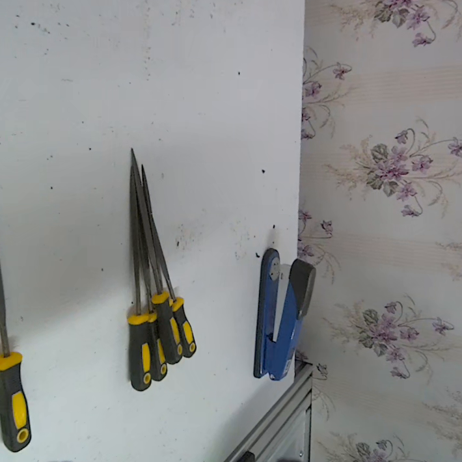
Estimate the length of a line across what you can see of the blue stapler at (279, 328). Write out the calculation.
True size: about 13.9 cm
Opposite edges: (272, 378), (288, 265)
Apparent size = sqrt((288 - 272)^2 + (378 - 265)^2) = 114 px
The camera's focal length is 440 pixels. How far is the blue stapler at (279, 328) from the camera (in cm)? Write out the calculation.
Distance = focal length * true size / apparent size = 440 * 13.9 / 114 = 53.6 cm
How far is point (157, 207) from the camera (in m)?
0.385
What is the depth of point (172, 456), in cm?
44.8
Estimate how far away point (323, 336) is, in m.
0.738
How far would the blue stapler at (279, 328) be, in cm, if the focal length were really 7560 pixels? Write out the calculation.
Distance = focal length * true size / apparent size = 7560 * 13.9 / 114 = 921.8 cm
